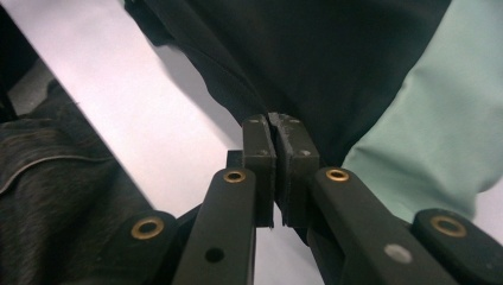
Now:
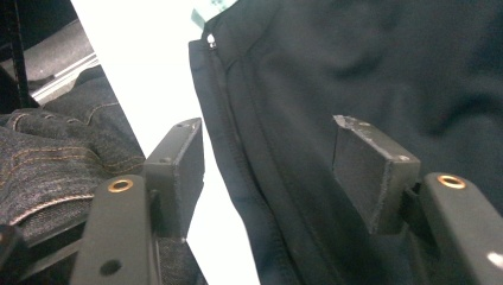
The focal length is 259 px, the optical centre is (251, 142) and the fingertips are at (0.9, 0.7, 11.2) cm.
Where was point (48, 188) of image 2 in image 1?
[28, 155]
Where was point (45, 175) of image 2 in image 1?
[25, 149]
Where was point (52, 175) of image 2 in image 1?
[30, 148]
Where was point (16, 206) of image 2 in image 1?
[9, 170]
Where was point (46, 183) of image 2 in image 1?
[27, 153]
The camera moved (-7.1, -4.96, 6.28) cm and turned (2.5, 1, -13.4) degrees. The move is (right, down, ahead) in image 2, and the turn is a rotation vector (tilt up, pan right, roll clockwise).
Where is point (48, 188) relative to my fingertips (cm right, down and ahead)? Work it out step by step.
Same point in image 1: (28, 155)
Lens distortion: small
Corrected for the turn = (28, 155) rotated by (-2.5, -1, 13.4) degrees = (22, 113)
Shift in y = 113 - 188 = -75 px
Pixels from centre = 113 - 142 = -29 px
Depth = (focal length × move down - pixels from centre × move ahead) / shift = (259 × (-4.96) - (-29) × 6.28) / (-75) = (-1284.64 - (-182.12)) / (-75) = -1102.52 / (-75) = 14.7 cm
Right of the camera ≈ -11.7 cm
Down from the camera ≈ 2.6 cm
From the fingertips = (right, down, depth) - fingertips = (-11.7, 2.6, 14.7) - (0.9, 0.7, 11.2) = (-12.6, 1.9, 3.5) cm
Would the fingertips close on that exact spot? no
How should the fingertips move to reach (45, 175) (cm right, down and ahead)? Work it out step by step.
Same point in image 1: (25, 149)
Lens distortion: small
Corrected for the turn = (25, 149) rotated by (-2.5, -1, 13.4) degrees = (21, 107)
Shift in y = 107 - 175 = -68 px
Pixels from centre = 107 - 142 = -35 px
Depth = (focal length × move down - pixels from centre × move ahead) / shift = (259 × (-4.96) - (-35) × 6.28) / (-68) = (-1284.64 - (-219.8)) / (-68) = -1064.84 / (-68) = 15.7 cm
Right of the camera = (x - centre x) × depth / focal length = (45 - 251) × 15.7 / 259 = -12.5 cm
Down from the camera = (y - centre y) × depth / focal length = (175 - 142) × 15.7 / 259 = 2.0 cm
From the fingertips = (right, down, depth) - fingertips = (-12.5, 2.0, 15.7) - (0.9, 0.7, 11.2) = (-13.4, 1.3, 4.5) cm
Would the fingertips close on that exact spot? no
